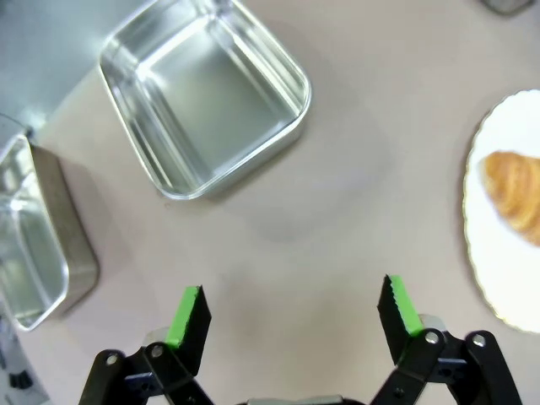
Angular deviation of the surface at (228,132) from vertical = 89°
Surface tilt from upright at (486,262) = 85°
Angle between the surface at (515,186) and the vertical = 65°
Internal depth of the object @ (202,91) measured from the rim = 5.4 cm
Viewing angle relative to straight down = 11°
